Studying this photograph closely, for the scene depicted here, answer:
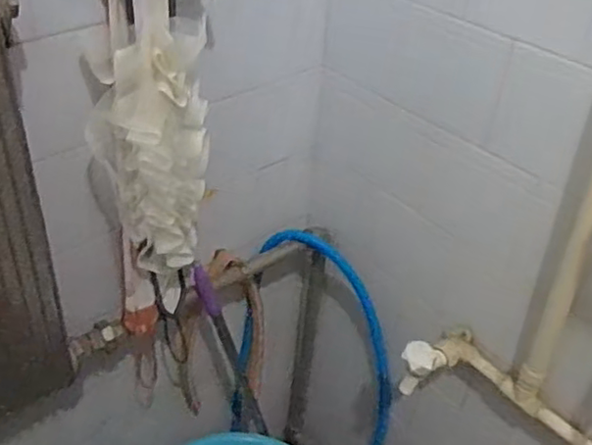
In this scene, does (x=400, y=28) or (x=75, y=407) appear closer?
(x=400, y=28)

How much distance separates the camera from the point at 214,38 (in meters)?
0.806

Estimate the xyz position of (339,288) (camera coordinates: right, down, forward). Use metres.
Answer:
(0.072, 0.114, 1.140)

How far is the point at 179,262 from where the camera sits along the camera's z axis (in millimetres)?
846

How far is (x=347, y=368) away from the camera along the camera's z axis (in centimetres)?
125.8

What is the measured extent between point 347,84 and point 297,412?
805 mm

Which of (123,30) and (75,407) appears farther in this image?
(75,407)

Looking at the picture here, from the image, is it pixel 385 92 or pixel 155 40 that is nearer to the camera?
pixel 155 40

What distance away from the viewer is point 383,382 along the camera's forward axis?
118.8 cm

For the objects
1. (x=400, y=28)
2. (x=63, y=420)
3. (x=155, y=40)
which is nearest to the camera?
(x=155, y=40)

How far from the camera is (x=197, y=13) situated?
2.223ft

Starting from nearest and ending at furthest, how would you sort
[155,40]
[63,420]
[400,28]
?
[155,40], [400,28], [63,420]

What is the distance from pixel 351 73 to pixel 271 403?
79.9cm

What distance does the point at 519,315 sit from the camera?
893mm

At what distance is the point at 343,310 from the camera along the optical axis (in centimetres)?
117.2

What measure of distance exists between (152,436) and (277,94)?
2.250 ft

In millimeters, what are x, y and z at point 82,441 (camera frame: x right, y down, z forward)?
(-362, 366, 1068)

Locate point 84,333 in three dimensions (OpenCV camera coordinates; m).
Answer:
(-0.305, 0.158, 0.898)

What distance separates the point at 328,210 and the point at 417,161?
0.211 meters

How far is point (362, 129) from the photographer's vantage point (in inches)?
39.17

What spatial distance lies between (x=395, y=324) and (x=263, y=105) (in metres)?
0.438

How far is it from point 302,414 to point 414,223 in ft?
2.058

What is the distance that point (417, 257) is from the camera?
3.391ft
